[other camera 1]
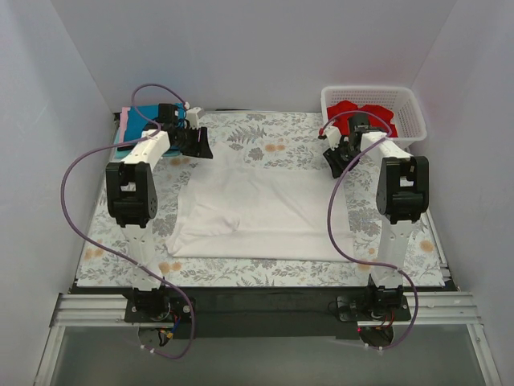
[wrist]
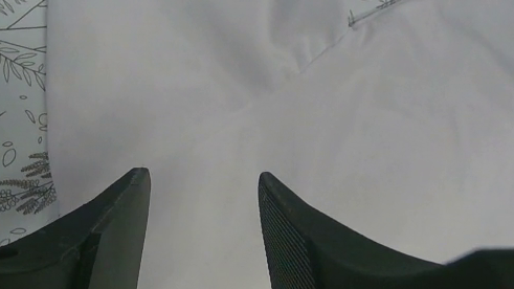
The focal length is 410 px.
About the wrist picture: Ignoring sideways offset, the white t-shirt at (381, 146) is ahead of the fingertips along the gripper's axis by 8.3 cm.
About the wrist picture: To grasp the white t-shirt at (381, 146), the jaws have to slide right.
